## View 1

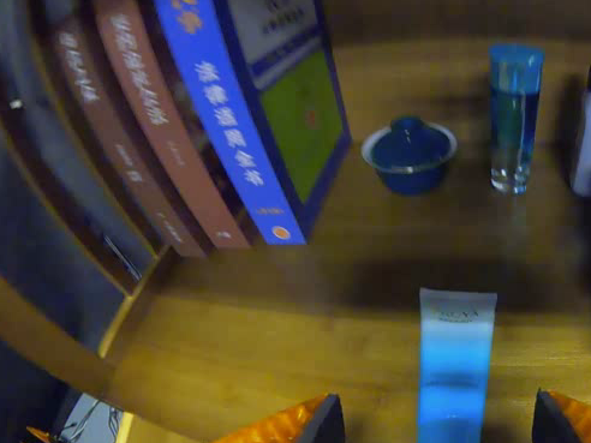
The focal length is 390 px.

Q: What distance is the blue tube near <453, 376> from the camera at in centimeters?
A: Somewhere near 19.2 centimeters.
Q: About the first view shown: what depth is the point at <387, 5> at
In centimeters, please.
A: Maybe 29.1 centimeters.
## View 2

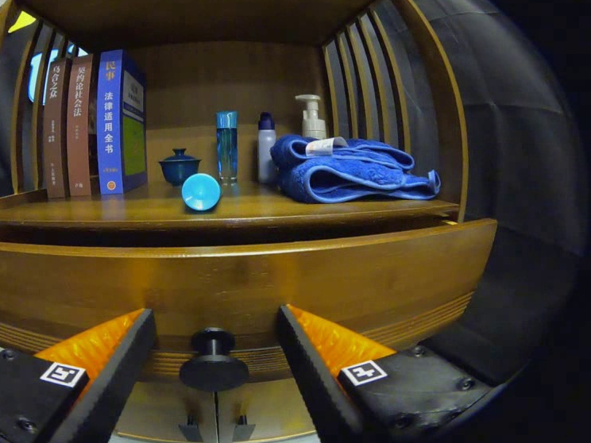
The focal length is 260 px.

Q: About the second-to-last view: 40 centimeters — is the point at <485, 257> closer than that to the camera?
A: Yes
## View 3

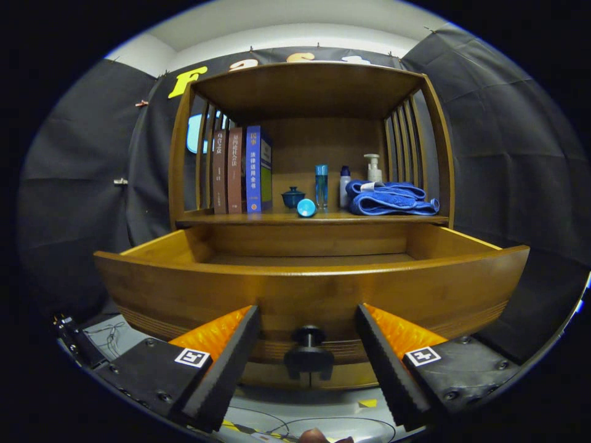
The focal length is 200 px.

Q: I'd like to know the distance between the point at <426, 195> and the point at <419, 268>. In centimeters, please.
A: roughly 30.0 centimeters
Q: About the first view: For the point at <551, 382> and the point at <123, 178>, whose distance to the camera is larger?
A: The point at <123, 178> is further away.
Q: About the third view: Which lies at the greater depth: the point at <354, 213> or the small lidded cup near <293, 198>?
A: Looks like the small lidded cup near <293, 198>.
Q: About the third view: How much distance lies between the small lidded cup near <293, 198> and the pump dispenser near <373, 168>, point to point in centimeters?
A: About 25.7 centimeters, straight-line.
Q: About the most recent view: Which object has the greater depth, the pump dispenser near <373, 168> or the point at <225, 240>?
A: That would be the pump dispenser near <373, 168>.
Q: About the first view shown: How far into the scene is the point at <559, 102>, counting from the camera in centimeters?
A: Close to 28.7 centimeters.
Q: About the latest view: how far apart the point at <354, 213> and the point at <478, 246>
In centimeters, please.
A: Around 24.2 centimeters, point to point.
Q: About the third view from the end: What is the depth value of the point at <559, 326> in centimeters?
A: About 19.7 centimeters.
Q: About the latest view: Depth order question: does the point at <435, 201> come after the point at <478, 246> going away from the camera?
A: Yes
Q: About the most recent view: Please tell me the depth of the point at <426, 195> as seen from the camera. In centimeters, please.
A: Close to 35.7 centimeters.
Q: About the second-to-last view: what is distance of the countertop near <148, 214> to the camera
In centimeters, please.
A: Somewhere near 18.7 centimeters.
